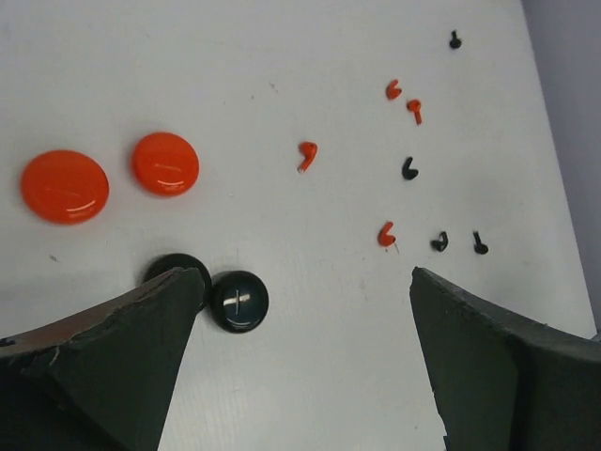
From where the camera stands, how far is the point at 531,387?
6.8 cm

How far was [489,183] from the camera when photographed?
546 mm

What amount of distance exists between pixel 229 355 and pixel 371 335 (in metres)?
0.154

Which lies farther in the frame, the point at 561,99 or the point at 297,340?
the point at 561,99

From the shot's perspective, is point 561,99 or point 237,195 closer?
point 237,195

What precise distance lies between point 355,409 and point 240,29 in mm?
376

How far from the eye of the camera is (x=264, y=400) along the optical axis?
302 mm

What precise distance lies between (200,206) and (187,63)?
12.3cm

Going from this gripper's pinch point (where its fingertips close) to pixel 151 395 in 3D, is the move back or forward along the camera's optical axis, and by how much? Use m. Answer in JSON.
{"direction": "back", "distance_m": 0.040}

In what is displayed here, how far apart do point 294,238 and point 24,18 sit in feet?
0.835

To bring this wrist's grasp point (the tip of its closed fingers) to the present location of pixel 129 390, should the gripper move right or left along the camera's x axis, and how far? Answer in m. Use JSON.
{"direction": "left", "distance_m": 0.045}

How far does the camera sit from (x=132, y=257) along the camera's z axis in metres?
0.263

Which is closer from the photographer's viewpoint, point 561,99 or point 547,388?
point 547,388

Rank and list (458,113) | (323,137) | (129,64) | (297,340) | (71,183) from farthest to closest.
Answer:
1. (458,113)
2. (323,137)
3. (297,340)
4. (129,64)
5. (71,183)

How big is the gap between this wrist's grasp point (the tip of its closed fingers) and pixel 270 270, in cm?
17.7

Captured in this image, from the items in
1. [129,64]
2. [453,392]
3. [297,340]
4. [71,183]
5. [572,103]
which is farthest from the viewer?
[572,103]

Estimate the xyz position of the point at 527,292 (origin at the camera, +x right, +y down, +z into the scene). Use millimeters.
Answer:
(347, 97, 559)

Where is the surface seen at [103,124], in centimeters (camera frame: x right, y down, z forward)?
(-14.3, -7.6, 26.6)

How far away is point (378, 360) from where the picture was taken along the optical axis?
37.7 cm

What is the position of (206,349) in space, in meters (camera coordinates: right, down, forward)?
(-0.073, 0.093, 0.282)

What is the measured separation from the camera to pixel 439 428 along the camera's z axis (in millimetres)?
411

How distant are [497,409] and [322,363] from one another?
0.894 ft

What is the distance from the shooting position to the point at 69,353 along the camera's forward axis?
71mm

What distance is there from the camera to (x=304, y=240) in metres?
0.348

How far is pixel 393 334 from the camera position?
0.393 metres

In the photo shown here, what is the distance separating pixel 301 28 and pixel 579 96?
60.0 centimetres

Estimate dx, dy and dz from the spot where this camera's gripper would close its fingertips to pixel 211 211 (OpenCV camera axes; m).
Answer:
(-0.073, -0.032, 0.152)
